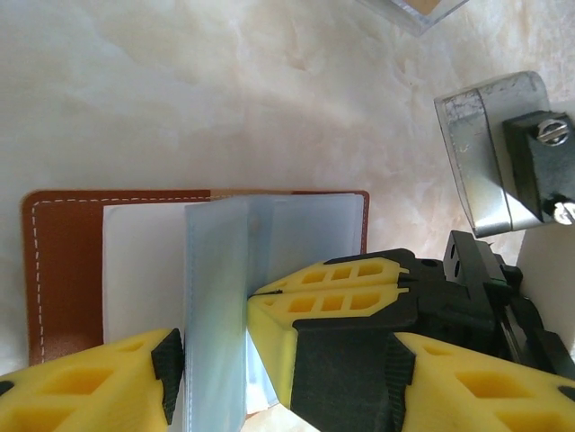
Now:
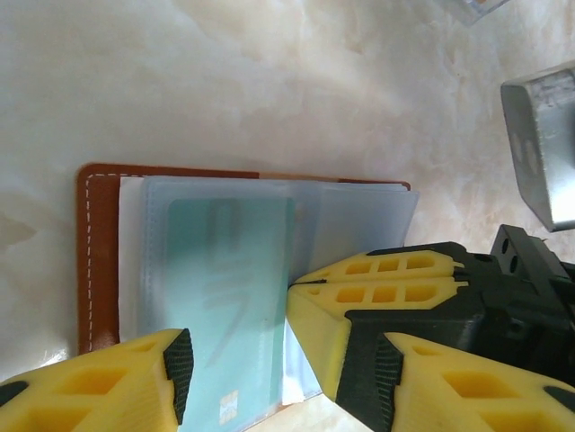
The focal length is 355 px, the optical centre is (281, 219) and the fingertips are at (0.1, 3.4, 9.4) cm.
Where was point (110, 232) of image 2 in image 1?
[59, 253]
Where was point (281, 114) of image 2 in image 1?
[223, 133]
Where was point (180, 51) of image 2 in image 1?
[109, 80]
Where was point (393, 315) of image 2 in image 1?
[335, 323]
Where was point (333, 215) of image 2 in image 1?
[287, 227]
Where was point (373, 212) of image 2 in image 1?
[327, 222]
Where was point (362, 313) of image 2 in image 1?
[307, 322]
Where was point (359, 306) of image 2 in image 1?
[307, 315]
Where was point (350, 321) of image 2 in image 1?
[297, 331]
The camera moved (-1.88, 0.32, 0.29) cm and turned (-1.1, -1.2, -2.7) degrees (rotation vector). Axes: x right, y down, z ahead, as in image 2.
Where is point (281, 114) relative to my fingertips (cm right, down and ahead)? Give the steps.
Match in image 1: (223, 133)
Lens distortion: small
Without the rotation = (223, 133) rotated by (1.1, 1.2, 2.7) degrees = (235, 124)
Disparity in x = 235 - 281 = -46 px
Pixels from centre = 235 - 281 = -46 px
Depth = (focal length * move right - pixels from centre * move ahead) / disparity = (355 * (-1.88) - (-46) * 0.29) / (-46) = (-667.4 - (-13.34)) / (-46) = -654.06 / (-46) = 14.2 cm
Right of the camera = (x - centre x) * depth / focal length = (281 - 281) * 14.2 / 355 = 0.0 cm
Down from the camera = (y - centre y) * depth / focal length = (114 - 219) * 14.2 / 355 = -4.2 cm
Offset = (right, down, depth) - fingertips = (0.0, -4.2, 14.2) - (0.1, 3.4, 9.4) = (-0.1, -7.6, 4.8) cm
Is that point where the fingertips would close? no
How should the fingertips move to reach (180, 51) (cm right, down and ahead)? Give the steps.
Match in image 1: (109, 80)
Lens distortion: small
Without the rotation = (109, 80) rotated by (1.1, 1.2, 2.7) degrees = (124, 66)
Disparity in x = 124 - 180 = -56 px
Pixels from centre = 124 - 281 = -157 px
Depth = (focal length * move right - pixels from centre * move ahead) / disparity = (355 * (-1.88) - (-157) * 0.29) / (-56) = (-667.4 - (-45.53)) / (-56) = -621.87 / (-56) = 11.1 cm
Right of the camera = (x - centre x) * depth / focal length = (180 - 281) * 11.1 / 355 = -3.2 cm
Down from the camera = (y - centre y) * depth / focal length = (51 - 219) * 11.1 / 355 = -5.3 cm
Offset = (right, down, depth) - fingertips = (-3.2, -5.3, 11.1) - (0.1, 3.4, 9.4) = (-3.3, -8.7, 1.7) cm
Is that point where the fingertips would close? no
